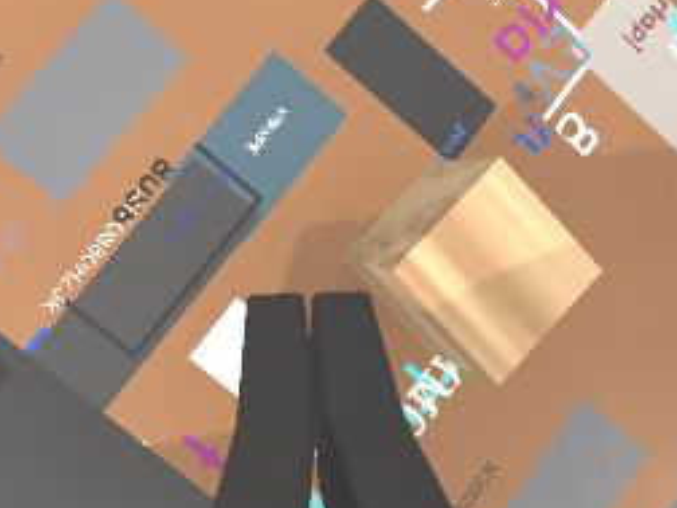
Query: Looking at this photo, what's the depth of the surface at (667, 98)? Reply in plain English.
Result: The surface at (667, 98) appears at a camera distance of 16.0 cm.
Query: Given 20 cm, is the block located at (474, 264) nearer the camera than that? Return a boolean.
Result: True
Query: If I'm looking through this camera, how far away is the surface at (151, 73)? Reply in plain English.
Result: The surface at (151, 73) appears at a camera distance of 13.2 cm.
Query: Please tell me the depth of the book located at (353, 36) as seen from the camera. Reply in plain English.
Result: From the viewpoint of this photo, the book located at (353, 36) is 14.1 cm away.
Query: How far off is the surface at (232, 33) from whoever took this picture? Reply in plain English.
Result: The z-distance from the camera to the surface at (232, 33) is 13.5 cm.
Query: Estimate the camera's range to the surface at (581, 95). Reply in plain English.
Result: From the lens, the surface at (581, 95) is about 15.5 cm away.
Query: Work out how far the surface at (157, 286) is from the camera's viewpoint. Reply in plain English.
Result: The scene depth at the surface at (157, 286) is 13.5 cm.
